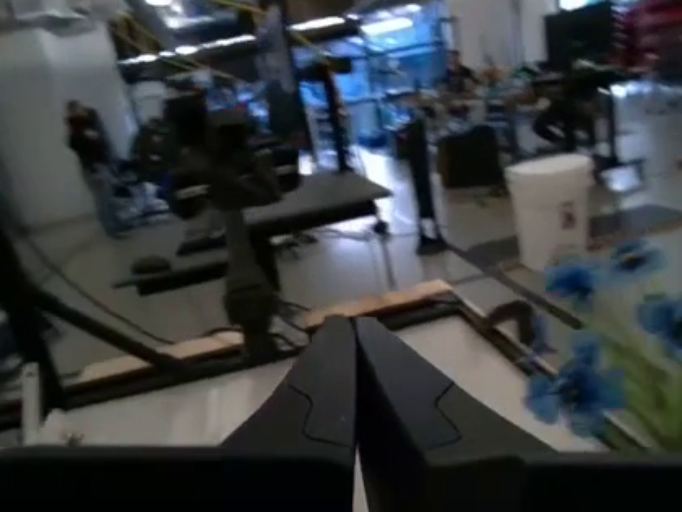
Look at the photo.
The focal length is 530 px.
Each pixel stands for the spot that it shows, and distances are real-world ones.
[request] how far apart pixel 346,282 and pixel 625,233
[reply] 1.81m
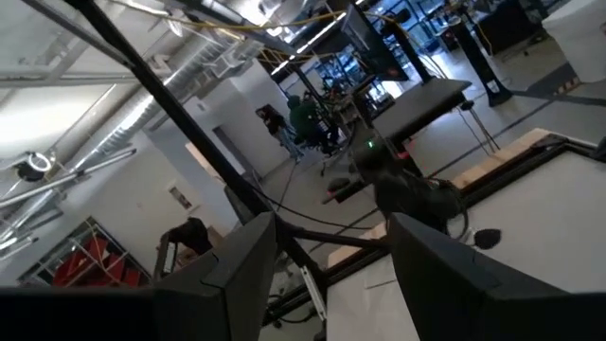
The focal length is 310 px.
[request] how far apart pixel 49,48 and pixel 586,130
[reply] 4.28m
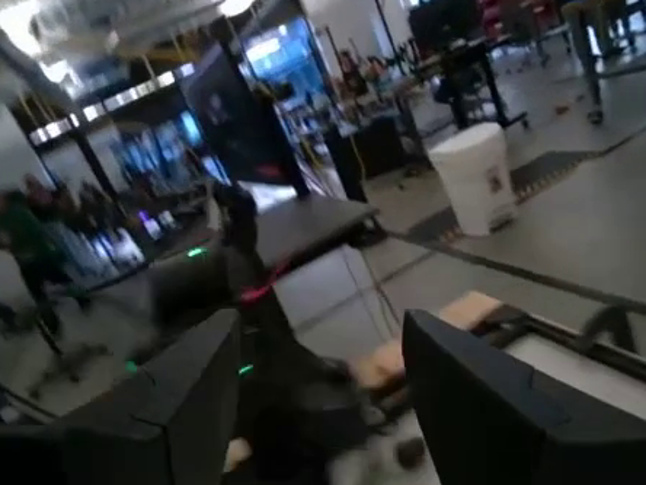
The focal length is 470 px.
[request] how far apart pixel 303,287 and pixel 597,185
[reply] 2.00m
